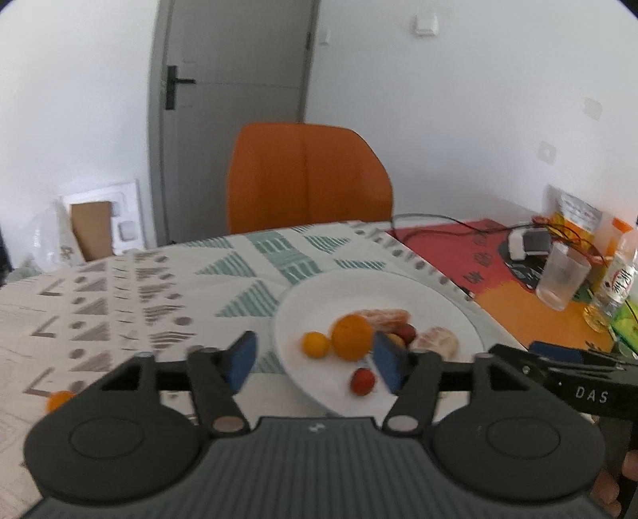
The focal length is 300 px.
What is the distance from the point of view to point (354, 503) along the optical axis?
0.038 metres

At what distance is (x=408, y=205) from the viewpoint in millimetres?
1092

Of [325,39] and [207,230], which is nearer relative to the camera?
[325,39]

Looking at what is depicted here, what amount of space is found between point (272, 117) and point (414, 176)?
93.1 centimetres

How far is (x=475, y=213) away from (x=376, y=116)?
23.63 inches

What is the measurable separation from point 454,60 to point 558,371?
1026 mm

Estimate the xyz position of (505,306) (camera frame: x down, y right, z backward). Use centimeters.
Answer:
(6.2, 29.6, -39.7)

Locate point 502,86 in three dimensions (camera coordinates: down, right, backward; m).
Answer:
(-0.539, 0.553, -0.632)

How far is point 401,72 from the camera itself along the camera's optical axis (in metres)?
0.945

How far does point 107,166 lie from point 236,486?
1650 mm

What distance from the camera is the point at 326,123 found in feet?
4.693

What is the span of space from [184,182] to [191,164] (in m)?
0.102

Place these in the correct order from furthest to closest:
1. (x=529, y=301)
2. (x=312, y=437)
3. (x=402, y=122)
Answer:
(x=402, y=122), (x=529, y=301), (x=312, y=437)

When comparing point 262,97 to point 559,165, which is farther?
point 262,97

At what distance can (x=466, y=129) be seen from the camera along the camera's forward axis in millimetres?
791

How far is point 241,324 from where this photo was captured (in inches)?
11.65

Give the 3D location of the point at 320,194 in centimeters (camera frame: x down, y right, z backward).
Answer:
(-19.8, 1.0, -79.1)

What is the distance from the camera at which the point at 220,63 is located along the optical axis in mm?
1203

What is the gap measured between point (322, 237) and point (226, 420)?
1.454 ft

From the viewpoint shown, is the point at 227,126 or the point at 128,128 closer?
the point at 128,128

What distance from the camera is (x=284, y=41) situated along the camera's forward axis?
4.226 feet

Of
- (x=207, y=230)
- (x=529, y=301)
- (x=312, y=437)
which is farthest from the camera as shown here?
(x=207, y=230)

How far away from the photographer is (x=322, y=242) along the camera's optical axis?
478 millimetres
